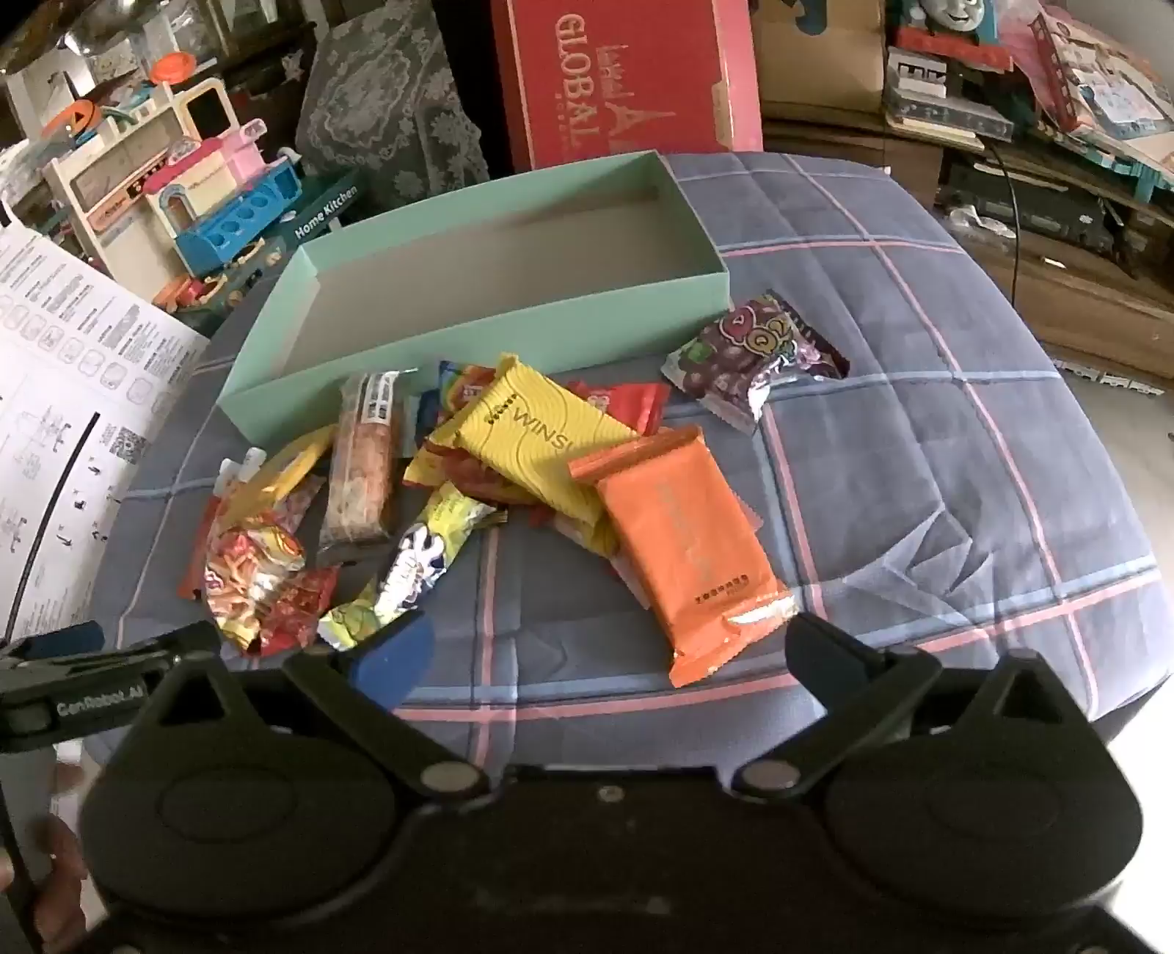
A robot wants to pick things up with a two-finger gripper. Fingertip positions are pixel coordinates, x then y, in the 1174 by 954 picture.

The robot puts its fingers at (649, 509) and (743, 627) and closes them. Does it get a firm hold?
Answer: No

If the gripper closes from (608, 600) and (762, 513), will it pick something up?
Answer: Yes

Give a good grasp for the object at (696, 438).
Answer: [[614, 591], [757, 520]]

